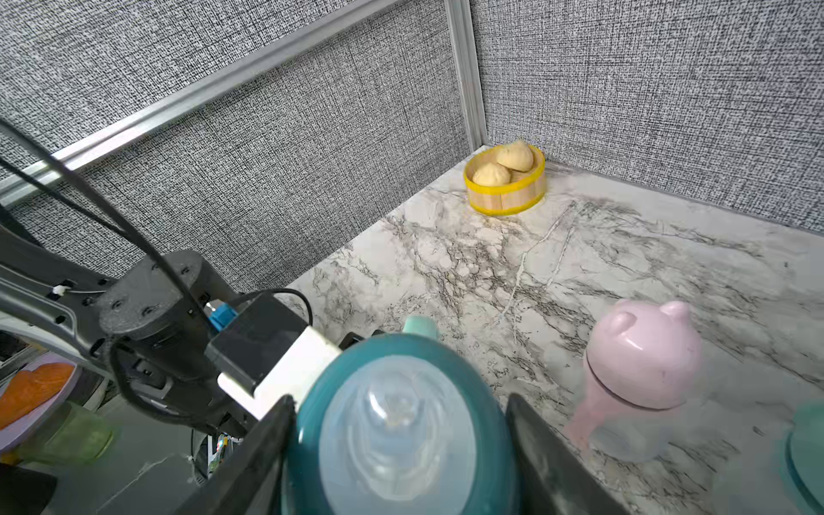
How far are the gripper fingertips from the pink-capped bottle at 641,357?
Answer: 7.7 inches
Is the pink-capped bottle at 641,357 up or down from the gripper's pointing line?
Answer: down
